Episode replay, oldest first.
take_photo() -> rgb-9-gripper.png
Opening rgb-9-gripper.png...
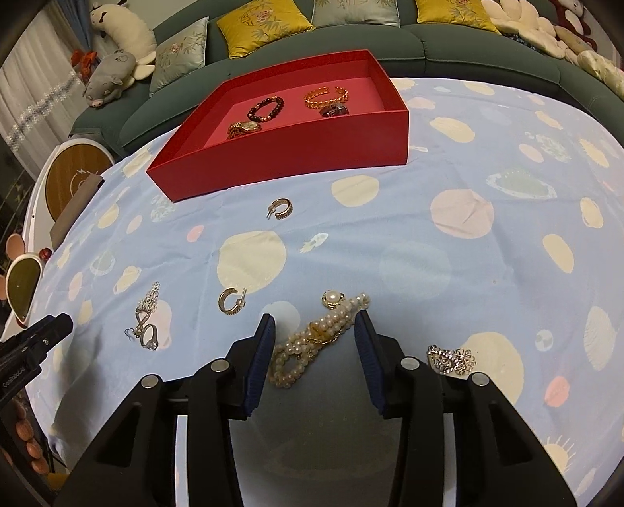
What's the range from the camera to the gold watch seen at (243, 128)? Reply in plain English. Somewhere near 26 cm.
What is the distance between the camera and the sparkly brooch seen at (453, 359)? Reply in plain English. 10 cm or so.
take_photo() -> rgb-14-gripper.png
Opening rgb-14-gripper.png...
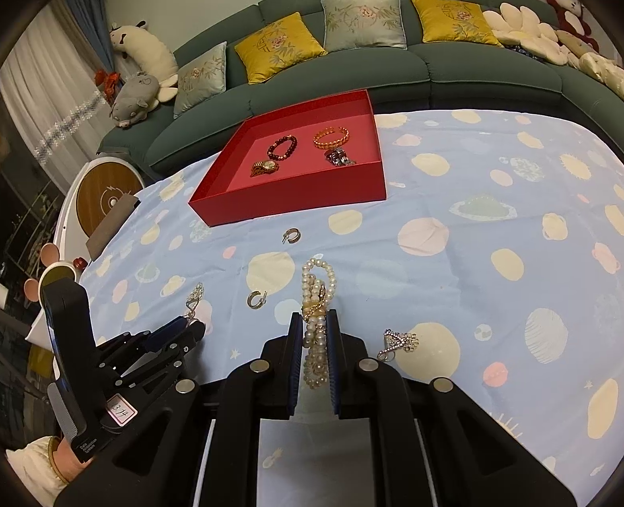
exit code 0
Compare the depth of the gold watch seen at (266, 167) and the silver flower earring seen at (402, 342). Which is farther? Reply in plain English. The gold watch is the farther one.
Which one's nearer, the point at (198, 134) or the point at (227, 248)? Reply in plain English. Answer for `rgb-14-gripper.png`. Looks like the point at (227, 248).
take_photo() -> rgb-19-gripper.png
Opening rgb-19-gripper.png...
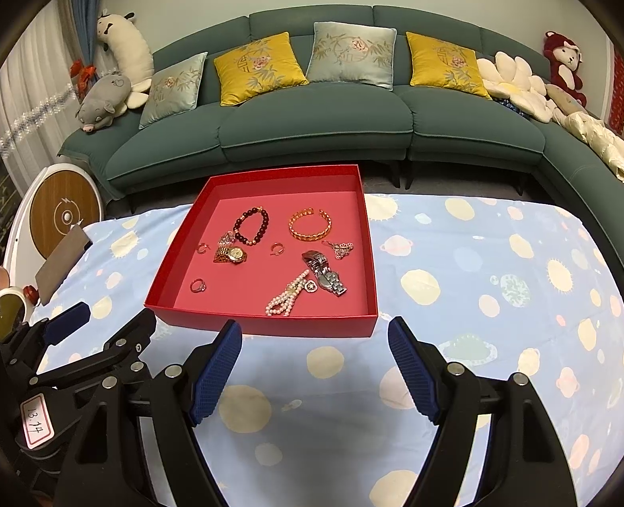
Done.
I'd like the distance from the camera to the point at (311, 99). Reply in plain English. Around 80 cm.
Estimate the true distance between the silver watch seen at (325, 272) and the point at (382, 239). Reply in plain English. About 9 cm, straight-line.
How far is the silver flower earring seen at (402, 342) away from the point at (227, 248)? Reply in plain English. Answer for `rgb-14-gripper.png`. Around 22 cm.
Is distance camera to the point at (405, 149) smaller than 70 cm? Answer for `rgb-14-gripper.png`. Yes
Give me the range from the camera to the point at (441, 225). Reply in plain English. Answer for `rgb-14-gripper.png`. Estimated at 20 cm.
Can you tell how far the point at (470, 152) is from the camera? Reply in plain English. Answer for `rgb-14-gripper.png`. Approximately 25 cm.
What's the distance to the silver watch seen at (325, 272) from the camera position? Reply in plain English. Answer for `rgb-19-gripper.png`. 27 cm, roughly.
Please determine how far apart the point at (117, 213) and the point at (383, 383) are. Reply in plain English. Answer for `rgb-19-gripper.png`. Looks like 167 cm.
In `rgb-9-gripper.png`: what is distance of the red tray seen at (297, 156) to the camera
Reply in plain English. I'd estimate 18 cm.
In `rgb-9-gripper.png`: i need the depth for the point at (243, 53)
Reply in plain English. 82 cm or so.
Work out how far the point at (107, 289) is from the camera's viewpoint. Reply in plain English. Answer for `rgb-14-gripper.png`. 34 cm, roughly.
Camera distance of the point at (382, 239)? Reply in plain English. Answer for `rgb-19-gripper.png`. 31 cm.
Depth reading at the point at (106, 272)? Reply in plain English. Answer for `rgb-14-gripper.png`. Looks like 38 cm.
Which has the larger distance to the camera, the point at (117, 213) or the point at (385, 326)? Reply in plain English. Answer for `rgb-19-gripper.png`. The point at (117, 213), by depth.
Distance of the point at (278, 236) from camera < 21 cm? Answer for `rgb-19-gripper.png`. No
